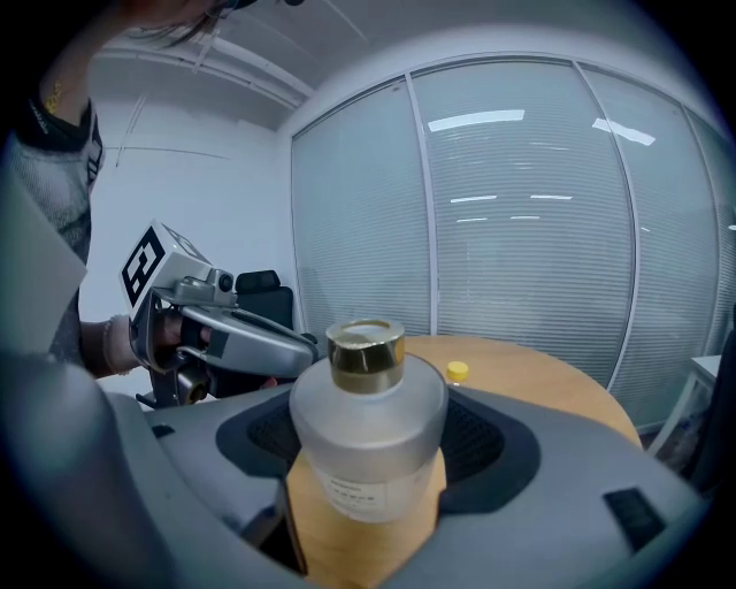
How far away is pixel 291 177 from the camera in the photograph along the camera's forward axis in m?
1.243

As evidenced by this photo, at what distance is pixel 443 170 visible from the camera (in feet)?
2.397

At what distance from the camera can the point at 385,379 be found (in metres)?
0.068

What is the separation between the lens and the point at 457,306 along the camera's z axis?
835mm

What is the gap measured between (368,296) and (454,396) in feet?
3.320

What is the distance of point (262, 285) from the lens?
1257 mm

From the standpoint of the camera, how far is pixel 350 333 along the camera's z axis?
7.3 cm

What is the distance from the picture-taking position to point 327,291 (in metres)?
1.256

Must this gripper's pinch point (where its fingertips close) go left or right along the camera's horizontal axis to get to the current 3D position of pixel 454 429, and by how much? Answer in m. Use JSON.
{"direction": "right", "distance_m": 0.053}

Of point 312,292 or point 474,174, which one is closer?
point 474,174

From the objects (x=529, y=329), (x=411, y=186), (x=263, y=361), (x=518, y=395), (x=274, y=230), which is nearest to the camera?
(x=263, y=361)

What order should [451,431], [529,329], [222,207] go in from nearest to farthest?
[451,431] < [529,329] < [222,207]

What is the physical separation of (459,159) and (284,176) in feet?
4.542

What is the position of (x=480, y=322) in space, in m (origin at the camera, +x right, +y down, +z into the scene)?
(0.554, 0.133, 0.784)

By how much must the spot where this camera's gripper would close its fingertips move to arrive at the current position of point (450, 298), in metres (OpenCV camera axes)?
(0.420, -0.041, 0.741)

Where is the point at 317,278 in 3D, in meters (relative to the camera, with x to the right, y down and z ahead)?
(-0.394, -0.130, 1.279)

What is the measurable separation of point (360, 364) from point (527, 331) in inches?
38.53

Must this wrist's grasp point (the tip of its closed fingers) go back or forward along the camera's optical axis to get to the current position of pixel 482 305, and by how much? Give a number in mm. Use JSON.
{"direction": "forward", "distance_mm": 659}

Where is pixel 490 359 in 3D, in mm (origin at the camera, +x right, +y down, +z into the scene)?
(466, 245, 572)

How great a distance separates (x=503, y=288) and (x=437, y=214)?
0.481 m

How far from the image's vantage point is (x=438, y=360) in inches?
24.75

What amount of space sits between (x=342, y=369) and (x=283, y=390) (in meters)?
0.044

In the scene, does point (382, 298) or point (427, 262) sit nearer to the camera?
point (427, 262)

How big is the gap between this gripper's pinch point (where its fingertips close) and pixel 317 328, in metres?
1.361

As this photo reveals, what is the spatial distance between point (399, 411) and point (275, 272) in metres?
1.515

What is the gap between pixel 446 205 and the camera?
0.765 meters

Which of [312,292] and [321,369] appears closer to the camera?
[321,369]
